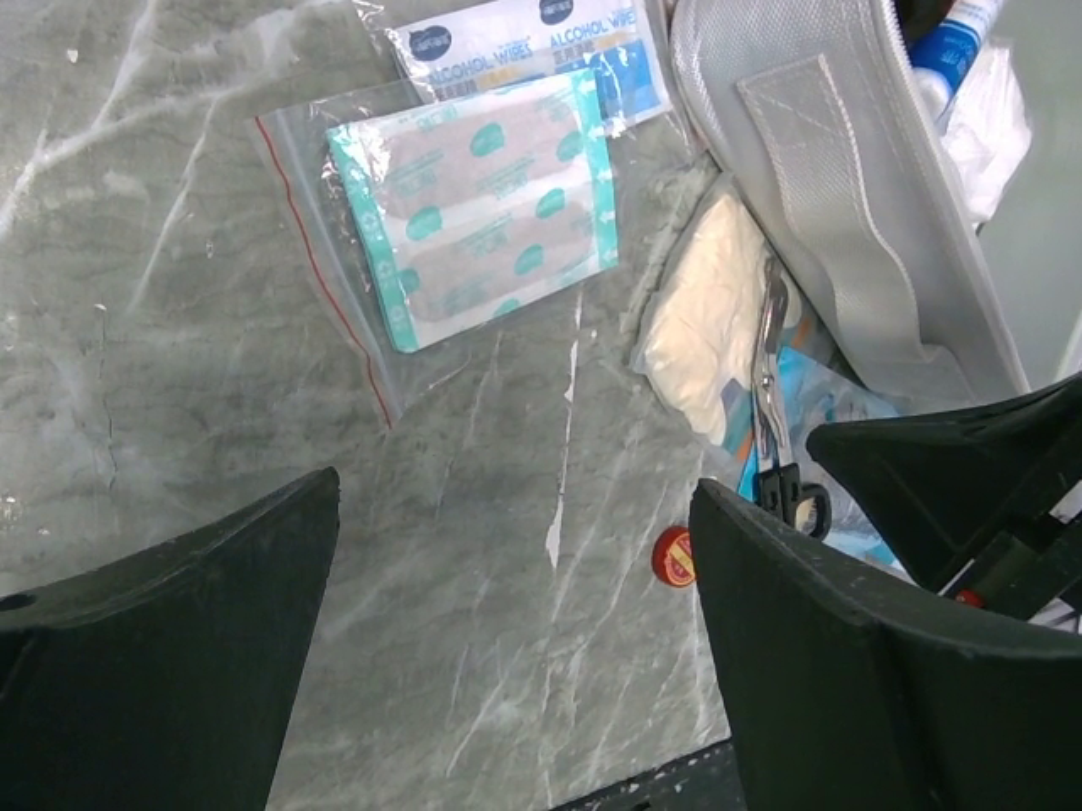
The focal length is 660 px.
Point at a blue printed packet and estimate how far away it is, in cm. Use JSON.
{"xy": [482, 198], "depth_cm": 19.9}
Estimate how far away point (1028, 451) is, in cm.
20.7
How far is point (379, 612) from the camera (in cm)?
21.4
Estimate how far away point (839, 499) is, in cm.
34.3
